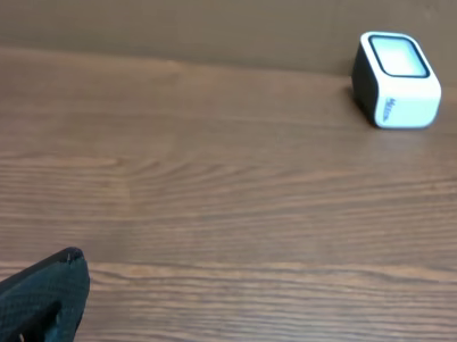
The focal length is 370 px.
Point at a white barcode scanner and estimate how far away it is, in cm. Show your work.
Pixel: (397, 90)
Edges: (351, 80), (437, 80)
Apparent size = 437 − 351 = 86 px
Real size ≈ 11.5 cm
Depth = focal length × real size ÷ apparent size = 370 × 11.5 ÷ 86 = 49.5 cm
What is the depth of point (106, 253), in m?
0.273
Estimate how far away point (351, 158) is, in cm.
41.9
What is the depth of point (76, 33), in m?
0.557
